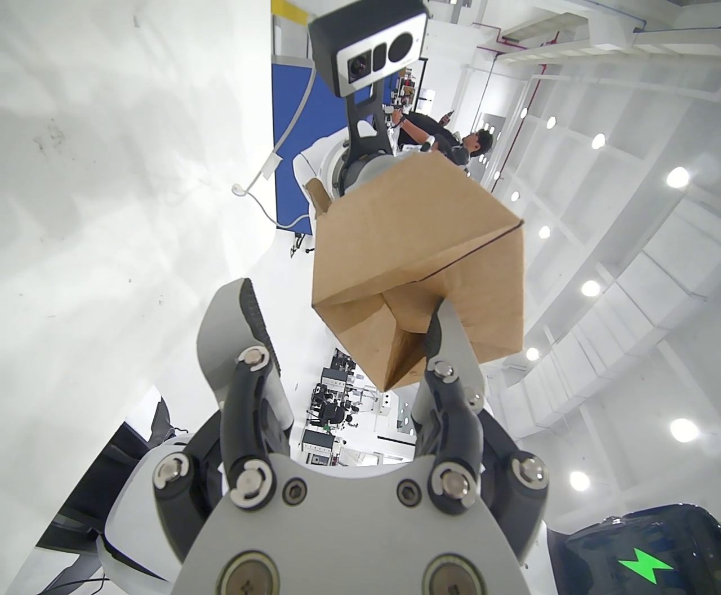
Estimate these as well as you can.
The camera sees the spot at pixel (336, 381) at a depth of 6.34 meters.
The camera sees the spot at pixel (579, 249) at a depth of 3.81 meters.
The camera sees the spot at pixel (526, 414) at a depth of 4.39 meters.
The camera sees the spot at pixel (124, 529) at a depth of 0.33 meters.
